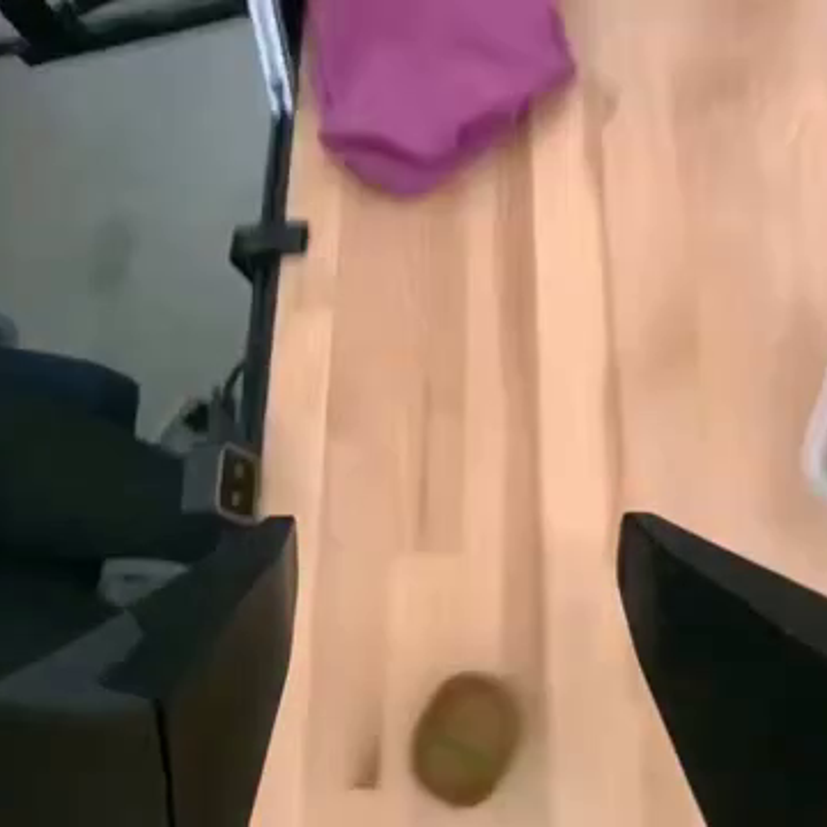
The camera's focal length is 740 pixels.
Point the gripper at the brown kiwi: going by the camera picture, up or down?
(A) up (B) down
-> (B) down
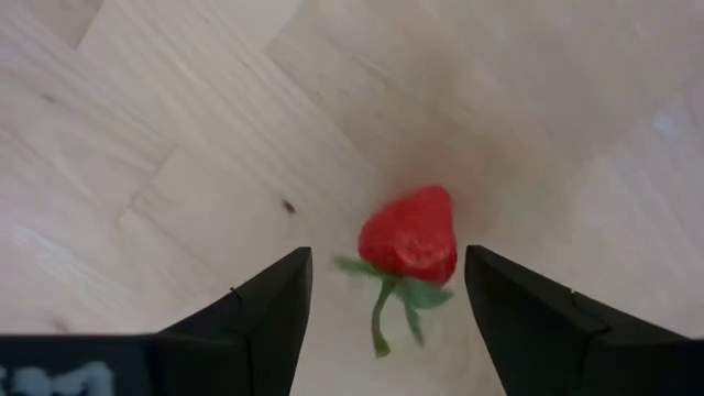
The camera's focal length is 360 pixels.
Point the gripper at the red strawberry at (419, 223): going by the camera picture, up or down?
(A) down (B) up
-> (B) up
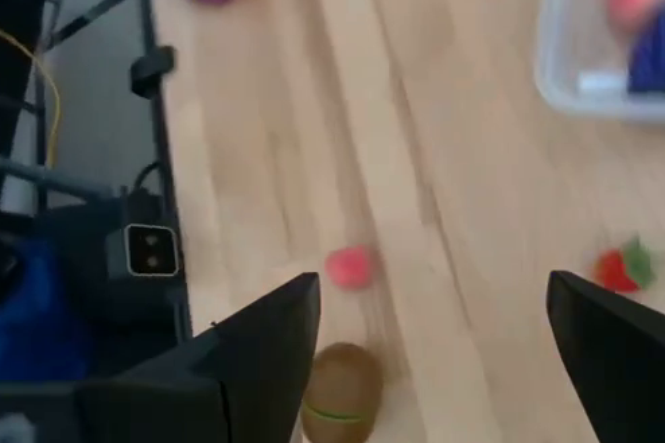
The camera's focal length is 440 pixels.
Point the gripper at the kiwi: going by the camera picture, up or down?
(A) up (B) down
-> (B) down
